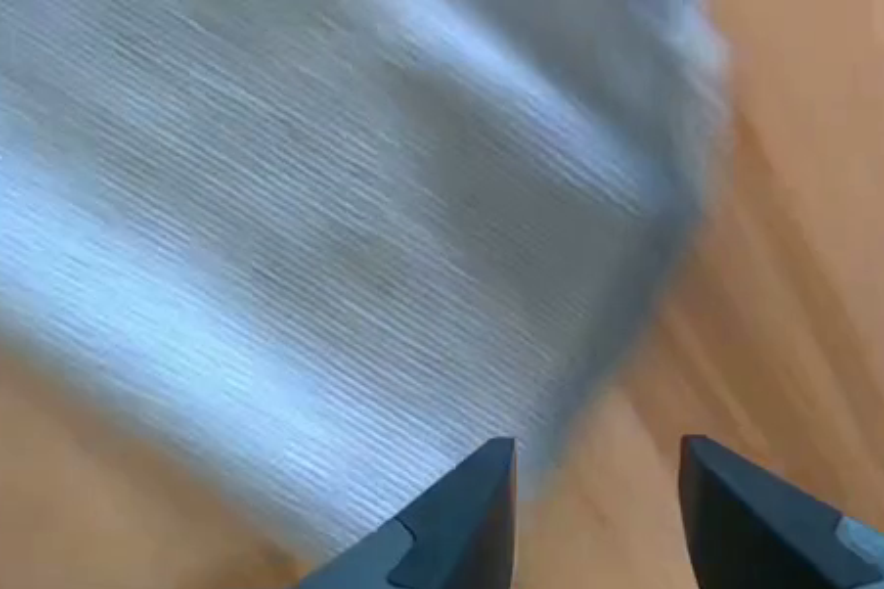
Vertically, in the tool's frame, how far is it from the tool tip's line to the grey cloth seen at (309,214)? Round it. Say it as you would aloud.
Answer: three centimetres up
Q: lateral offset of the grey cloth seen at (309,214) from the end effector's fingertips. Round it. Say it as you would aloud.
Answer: seven centimetres left
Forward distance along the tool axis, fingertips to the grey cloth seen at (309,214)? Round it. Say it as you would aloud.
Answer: six centimetres
